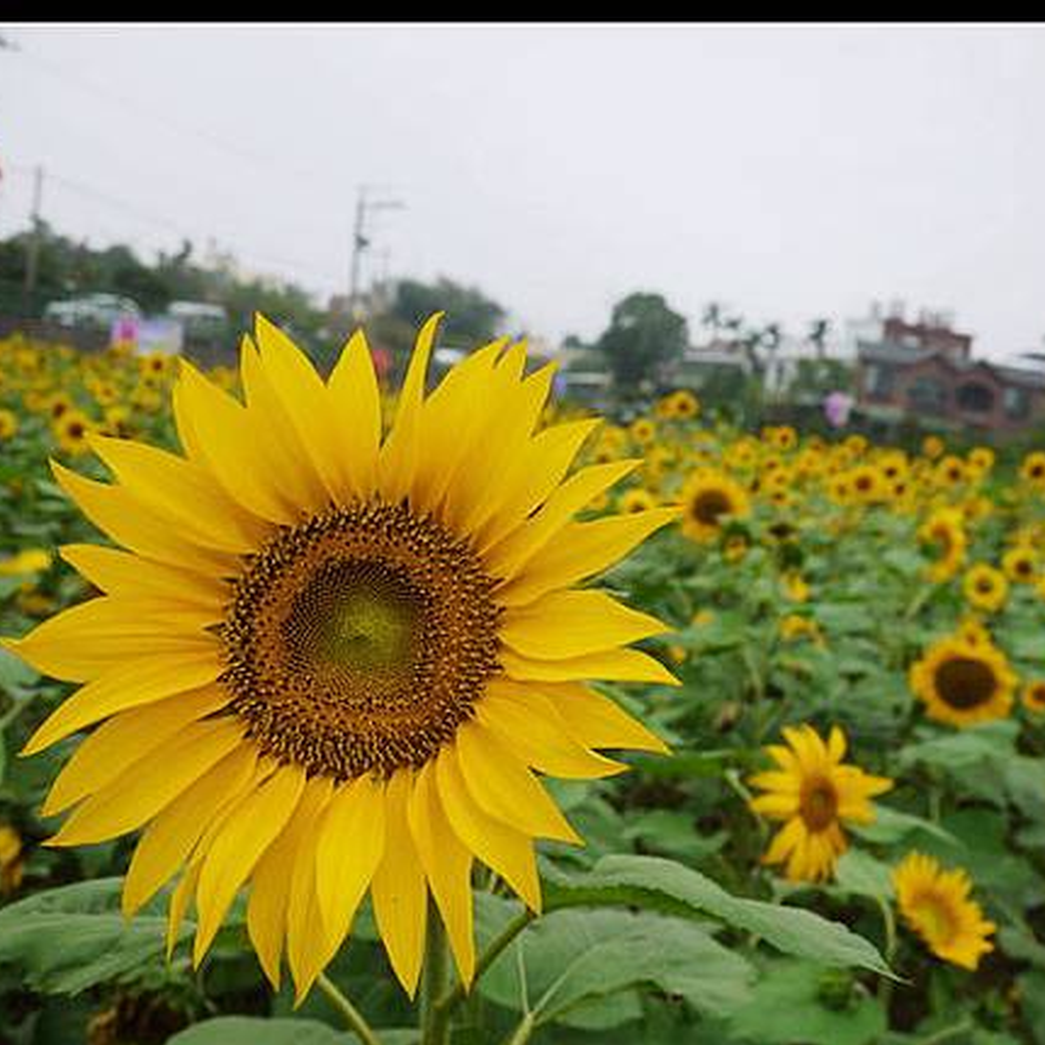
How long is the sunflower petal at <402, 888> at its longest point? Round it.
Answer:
Best guess, 0.07 meters.
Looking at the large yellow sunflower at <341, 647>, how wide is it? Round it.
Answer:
Something like 0.21 meters.
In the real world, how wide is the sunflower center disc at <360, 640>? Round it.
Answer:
0.08 meters or so.
